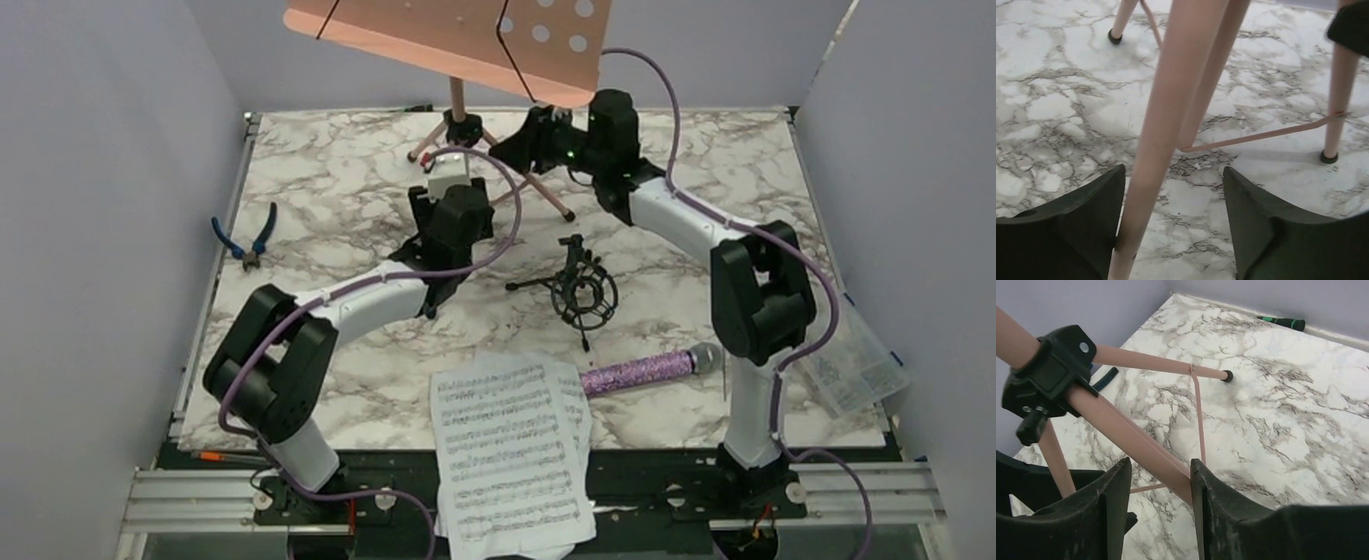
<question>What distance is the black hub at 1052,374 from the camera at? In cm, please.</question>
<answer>The camera is 14.9 centimeters from the black hub at 1052,374.</answer>
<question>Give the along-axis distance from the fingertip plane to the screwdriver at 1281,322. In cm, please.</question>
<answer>Close to 33.0 centimeters.</answer>
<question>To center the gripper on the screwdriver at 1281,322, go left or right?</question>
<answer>Right!</answer>
